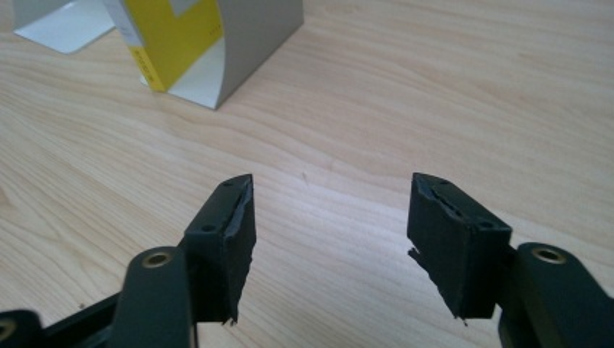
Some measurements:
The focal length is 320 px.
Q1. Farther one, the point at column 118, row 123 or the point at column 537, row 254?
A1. The point at column 118, row 123.

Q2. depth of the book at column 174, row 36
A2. 23.9 centimeters.

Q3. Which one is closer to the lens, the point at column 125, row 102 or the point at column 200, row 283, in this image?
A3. The point at column 200, row 283.

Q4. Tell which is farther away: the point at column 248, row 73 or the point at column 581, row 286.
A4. The point at column 248, row 73.

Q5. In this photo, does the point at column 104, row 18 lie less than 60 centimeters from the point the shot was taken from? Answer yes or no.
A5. Yes.

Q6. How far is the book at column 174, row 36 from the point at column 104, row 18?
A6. 14.7 centimeters.

